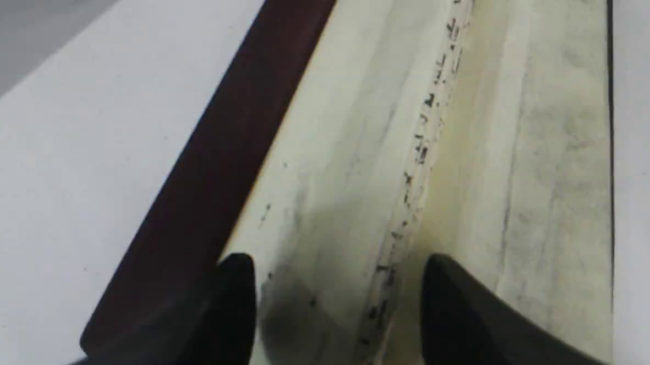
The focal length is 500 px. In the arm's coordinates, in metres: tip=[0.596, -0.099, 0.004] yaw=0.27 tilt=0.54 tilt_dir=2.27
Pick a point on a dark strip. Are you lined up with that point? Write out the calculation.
Dark strip: at (176, 248)
Spot straight below the gripper: (340, 291)
Gap right in the picture ≈ -0.049 m
Gap up in the picture ≈ 0.009 m
Picture right, in the arm's axes = (cos(yaw), sin(yaw)) = (cos(0.27), sin(0.27)) = (0.964, 0.267)
Picture up, in the arm's axes = (-sin(yaw), cos(yaw)) = (-0.267, 0.964)
Move = gap right · picture right + gap up · picture up = -0.049 · (0.964, 0.267) + 0.009 · (-0.267, 0.964) = (-0.050, -0.004) m
Goal = tip + move = (0.596, -0.099) + (-0.050, -0.004) = (0.546, -0.103) m
Length of the move = √((-0.050)² + (-0.004)²) = 0.050 m
Lined up (within 0.02 m)? 0.050 ≥ 0.02, so no
